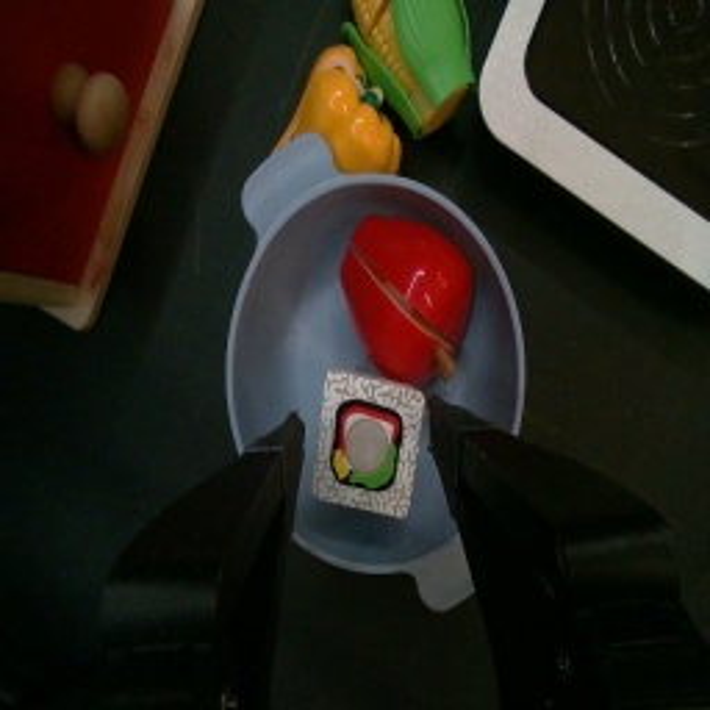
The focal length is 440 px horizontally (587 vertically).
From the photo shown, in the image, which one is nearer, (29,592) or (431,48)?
(431,48)

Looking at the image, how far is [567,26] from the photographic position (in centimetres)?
18.2

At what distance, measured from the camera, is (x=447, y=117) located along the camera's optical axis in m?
0.200

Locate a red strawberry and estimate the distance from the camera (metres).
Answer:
(414, 289), 0.168 metres

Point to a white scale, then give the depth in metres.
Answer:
[625,126], 0.185 metres

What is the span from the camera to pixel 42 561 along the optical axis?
231mm

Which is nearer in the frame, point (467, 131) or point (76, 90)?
point (76, 90)

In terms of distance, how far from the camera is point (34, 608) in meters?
0.232

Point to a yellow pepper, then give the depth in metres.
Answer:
(339, 115), 0.173 metres

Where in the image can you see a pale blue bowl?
[273, 292]

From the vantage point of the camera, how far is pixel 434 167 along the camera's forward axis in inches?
8.49

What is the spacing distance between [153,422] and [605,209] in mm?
229

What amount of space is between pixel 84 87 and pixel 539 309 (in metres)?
0.208

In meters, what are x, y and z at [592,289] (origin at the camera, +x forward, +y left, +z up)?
(0.217, -0.119, 0.026)

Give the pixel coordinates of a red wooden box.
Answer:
(84,140)

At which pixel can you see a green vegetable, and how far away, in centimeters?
(420,51), 17.9 centimeters

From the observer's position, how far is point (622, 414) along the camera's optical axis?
0.220 metres

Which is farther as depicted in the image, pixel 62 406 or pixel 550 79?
pixel 62 406

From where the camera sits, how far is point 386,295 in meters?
0.171

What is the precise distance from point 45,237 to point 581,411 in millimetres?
255

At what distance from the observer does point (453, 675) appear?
0.751 ft

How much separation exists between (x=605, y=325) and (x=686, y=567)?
0.340ft

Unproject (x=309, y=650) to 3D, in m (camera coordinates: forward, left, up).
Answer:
(0.231, 0.025, -0.117)
